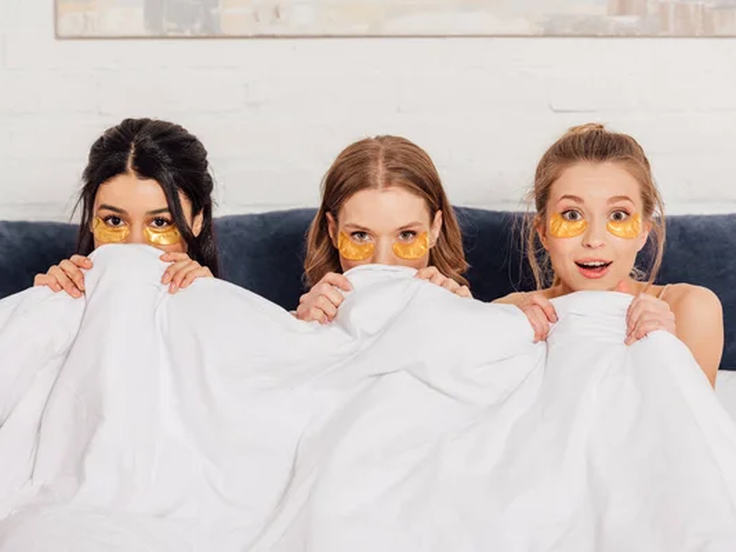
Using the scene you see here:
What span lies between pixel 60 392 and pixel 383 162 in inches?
30.0

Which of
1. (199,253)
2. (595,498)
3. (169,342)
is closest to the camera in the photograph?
(595,498)

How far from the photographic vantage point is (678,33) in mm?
2549

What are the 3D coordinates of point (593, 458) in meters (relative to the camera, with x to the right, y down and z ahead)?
(0.30, 0.25, 1.43)

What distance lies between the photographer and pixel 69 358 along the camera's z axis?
162 centimetres

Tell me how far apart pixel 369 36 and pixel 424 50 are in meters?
0.14

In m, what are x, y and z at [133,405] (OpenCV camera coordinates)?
(-0.34, 0.19, 1.55)

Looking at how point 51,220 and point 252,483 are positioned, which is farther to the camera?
point 51,220

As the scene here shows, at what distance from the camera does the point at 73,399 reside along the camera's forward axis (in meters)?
1.58

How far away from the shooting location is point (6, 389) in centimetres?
164

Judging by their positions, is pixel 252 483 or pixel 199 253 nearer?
pixel 252 483

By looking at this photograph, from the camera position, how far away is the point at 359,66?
2549 millimetres

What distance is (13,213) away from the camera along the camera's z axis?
2.59 metres

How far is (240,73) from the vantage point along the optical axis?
100 inches

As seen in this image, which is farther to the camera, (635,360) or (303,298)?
(303,298)

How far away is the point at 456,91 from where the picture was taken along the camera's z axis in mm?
2561

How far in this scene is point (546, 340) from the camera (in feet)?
5.55

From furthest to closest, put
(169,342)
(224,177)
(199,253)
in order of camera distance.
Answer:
(224,177) > (199,253) > (169,342)

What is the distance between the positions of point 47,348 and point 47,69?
1.07 m

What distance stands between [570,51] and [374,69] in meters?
0.47

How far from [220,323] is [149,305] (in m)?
0.11

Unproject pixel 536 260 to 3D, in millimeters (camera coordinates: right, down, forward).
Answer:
(363, -34, 2299)

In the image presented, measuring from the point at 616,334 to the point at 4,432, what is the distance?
922 mm
